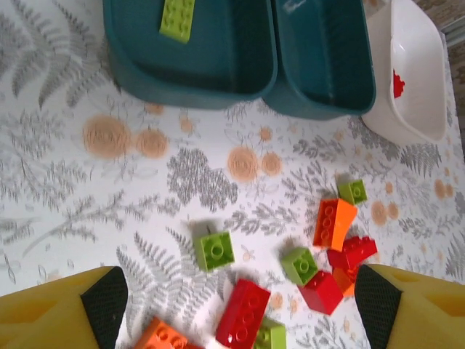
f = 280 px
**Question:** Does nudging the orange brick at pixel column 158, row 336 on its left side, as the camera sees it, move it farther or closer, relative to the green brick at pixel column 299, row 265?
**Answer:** closer

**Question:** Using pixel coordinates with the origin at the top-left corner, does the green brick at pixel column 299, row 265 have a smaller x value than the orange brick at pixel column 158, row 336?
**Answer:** no

